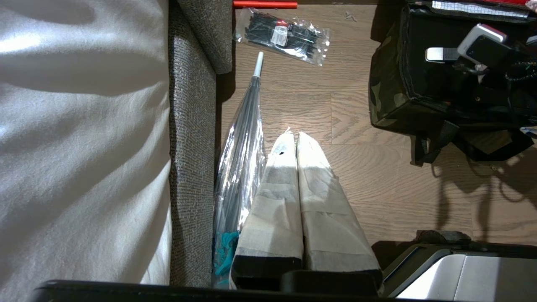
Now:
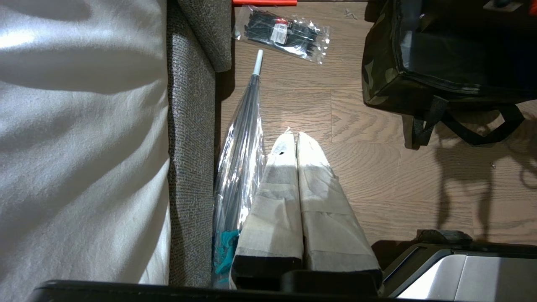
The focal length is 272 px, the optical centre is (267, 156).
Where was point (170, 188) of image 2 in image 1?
[172, 190]
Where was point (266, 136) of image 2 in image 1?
[266, 138]
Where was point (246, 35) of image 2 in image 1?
[247, 37]
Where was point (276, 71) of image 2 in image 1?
[277, 73]
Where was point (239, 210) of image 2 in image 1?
[240, 211]
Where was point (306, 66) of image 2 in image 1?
[307, 68]
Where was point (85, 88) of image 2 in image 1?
[89, 90]
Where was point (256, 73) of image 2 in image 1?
[257, 75]
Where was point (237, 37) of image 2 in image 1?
[238, 40]
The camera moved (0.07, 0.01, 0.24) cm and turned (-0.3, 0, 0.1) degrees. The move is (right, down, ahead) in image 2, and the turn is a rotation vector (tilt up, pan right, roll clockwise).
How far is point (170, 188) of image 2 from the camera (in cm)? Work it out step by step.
Same point in image 1: (172, 190)
Lens distortion: small
Without the rotation = (172, 190) rotated by (0.3, 0, -0.1) degrees = (172, 189)
Shift in x = 172 - 170 = 2 px, too small to triangulate
Depth by eye ≈ 32.7 cm
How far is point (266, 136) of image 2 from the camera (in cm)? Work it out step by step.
Same point in image 1: (266, 138)
Lens distortion: small
Without the rotation = (266, 138) rotated by (0.3, 0, -0.1) degrees = (266, 137)
Shift in y = 137 - 136 = 1 px, too small to triangulate
Depth by eye ≈ 65.7 cm
